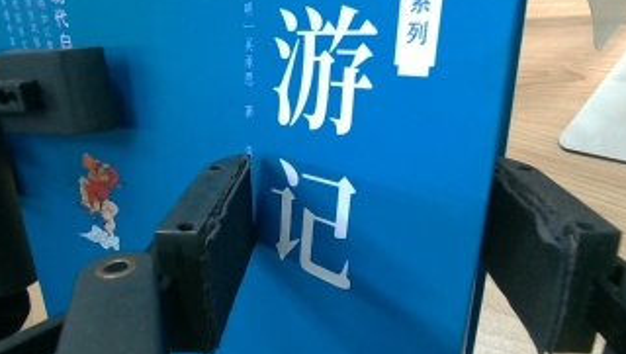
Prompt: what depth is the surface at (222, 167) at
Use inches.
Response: Somewhere near 3.6 inches.

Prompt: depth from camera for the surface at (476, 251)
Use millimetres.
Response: Roughly 75 millimetres.

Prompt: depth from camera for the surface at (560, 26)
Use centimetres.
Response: Depth: 31.8 centimetres.

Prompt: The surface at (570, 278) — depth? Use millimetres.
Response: Around 65 millimetres.

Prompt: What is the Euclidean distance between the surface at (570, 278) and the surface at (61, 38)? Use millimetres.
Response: They're about 154 millimetres apart.

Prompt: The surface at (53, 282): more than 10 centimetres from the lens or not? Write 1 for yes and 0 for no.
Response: 1

